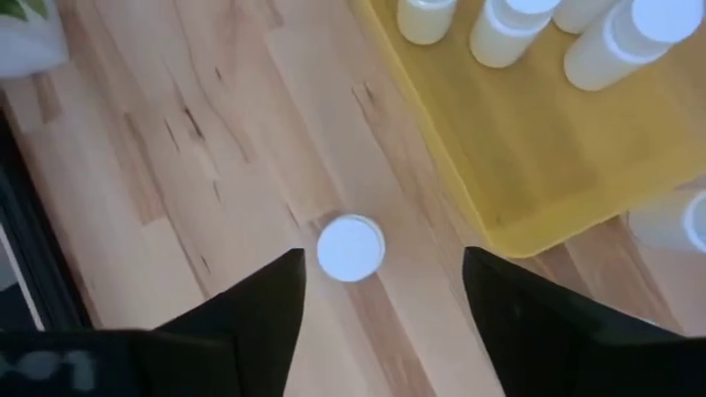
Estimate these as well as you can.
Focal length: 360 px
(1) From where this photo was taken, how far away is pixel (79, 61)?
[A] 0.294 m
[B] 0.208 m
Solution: A
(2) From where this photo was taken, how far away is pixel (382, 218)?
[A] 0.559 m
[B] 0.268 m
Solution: B
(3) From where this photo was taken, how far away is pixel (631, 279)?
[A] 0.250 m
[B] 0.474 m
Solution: A
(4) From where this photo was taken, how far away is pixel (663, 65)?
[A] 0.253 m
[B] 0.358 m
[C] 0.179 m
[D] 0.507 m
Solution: A
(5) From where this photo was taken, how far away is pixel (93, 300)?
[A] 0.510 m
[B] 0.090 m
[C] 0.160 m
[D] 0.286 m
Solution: D
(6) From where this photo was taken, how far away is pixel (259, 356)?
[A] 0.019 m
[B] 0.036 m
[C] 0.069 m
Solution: C
